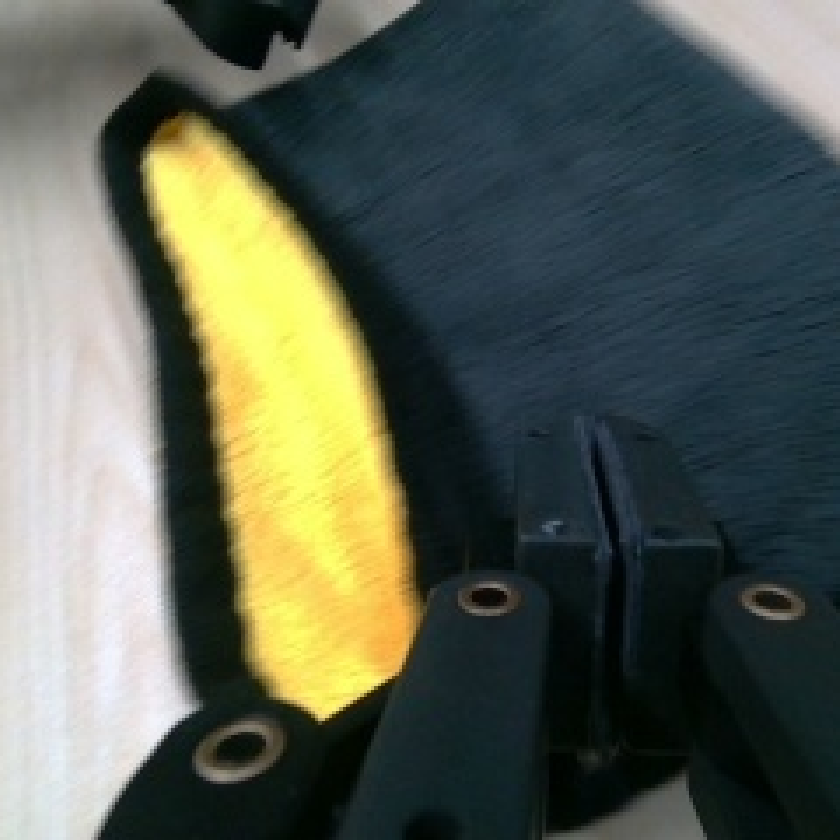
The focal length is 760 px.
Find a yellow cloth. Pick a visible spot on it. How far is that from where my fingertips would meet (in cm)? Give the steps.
Where the fingertips would meet: pixel (570, 464), depth ≈ 11.2 cm
Yellow cloth: pixel (302, 439), depth ≈ 15.4 cm
Ahead = object depth - fingertip depth = 15.4 - 11.2 = 4.2 cm
Right of the fingertips ≈ -5.1 cm
Down from the fingertips ≈ -0.3 cm
Total distance = √(ahead² + right² + down²) = √(4.2² + (-5.1)² + (-0.3)²) = 6.6 cm
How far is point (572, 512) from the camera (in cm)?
8.2
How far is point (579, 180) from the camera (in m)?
0.19
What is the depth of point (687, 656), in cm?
7.6
